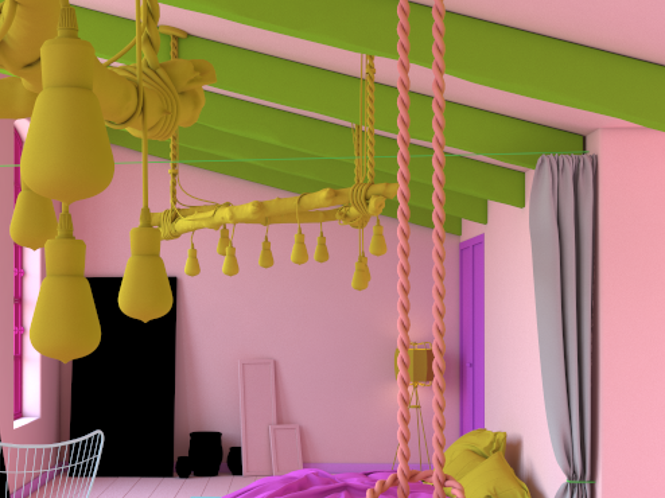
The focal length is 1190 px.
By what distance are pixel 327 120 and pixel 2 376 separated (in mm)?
3736

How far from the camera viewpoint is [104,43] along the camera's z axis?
7.74m

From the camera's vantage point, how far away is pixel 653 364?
24.4ft

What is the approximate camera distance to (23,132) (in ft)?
39.8

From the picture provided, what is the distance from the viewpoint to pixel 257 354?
13.3 meters

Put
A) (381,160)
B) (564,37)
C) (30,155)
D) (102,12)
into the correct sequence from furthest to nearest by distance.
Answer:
(381,160)
(102,12)
(564,37)
(30,155)

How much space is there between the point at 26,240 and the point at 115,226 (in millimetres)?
11106

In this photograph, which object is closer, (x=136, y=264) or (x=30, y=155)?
(x=30, y=155)

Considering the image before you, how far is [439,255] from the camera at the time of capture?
1.30m

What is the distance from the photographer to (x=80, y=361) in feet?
42.8

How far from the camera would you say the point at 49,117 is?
1.25m

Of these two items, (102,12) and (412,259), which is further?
(412,259)

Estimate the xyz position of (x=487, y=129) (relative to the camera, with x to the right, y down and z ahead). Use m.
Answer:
(0.99, -0.76, 7.80)

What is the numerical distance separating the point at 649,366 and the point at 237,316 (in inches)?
262

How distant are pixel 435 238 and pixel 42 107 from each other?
443 millimetres

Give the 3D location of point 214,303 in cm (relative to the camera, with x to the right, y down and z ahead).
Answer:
(-132, 61, 1335)

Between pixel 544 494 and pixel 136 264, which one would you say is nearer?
pixel 136 264

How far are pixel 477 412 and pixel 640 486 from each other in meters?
4.92

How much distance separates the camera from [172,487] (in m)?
12.0

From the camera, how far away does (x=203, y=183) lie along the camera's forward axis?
13.4 m

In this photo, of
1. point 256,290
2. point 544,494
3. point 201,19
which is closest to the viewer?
point 201,19

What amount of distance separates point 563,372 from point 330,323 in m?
6.09

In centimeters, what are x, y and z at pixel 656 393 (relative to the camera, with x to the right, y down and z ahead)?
(196, 88, 742)
